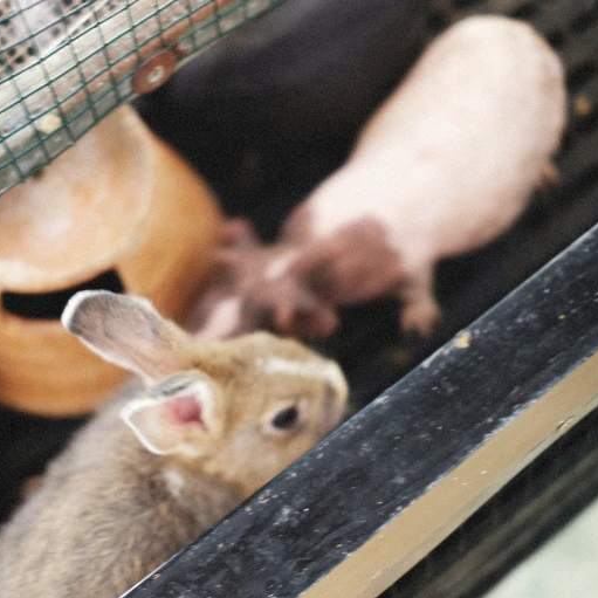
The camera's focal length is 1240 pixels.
* **the pink animal z distance from camera (cm):** 65.5
